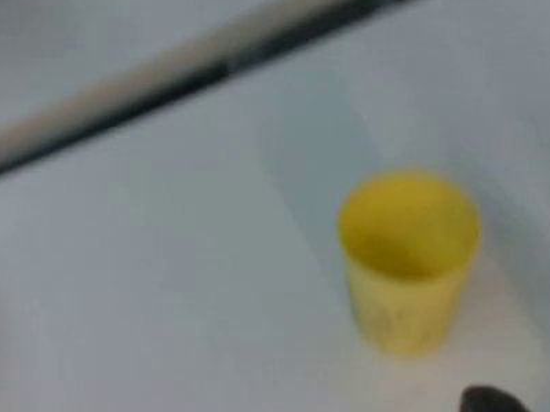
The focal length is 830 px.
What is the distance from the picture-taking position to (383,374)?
50.9cm

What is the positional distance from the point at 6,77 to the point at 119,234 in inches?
9.01

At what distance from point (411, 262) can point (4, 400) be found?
0.264 meters

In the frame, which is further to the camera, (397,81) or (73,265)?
(397,81)

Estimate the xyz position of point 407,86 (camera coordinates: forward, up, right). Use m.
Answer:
(0.680, 0.097, 0.107)

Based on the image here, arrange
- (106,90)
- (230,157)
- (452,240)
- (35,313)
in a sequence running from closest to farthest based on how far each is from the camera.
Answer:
1. (452,240)
2. (35,313)
3. (230,157)
4. (106,90)

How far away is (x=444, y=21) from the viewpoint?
731mm

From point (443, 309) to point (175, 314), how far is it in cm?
17.7

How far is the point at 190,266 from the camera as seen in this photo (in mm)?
573

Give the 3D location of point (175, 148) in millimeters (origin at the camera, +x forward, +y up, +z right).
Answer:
(652, 45, -78)

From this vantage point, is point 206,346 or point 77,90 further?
point 77,90

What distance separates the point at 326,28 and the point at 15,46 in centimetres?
30.3

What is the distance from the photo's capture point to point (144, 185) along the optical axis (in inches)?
24.69

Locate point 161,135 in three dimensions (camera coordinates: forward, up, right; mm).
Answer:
(662, 56, -90)

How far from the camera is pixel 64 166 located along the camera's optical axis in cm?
64.7

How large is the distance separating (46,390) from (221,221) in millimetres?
168

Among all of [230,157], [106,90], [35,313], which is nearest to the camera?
[35,313]

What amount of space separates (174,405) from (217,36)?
1.258 feet

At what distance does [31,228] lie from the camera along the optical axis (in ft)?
1.991

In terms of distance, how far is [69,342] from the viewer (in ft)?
1.767

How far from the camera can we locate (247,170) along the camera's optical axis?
63.1 cm

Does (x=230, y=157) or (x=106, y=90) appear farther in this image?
(x=106, y=90)

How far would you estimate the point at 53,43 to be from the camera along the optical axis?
0.763 m
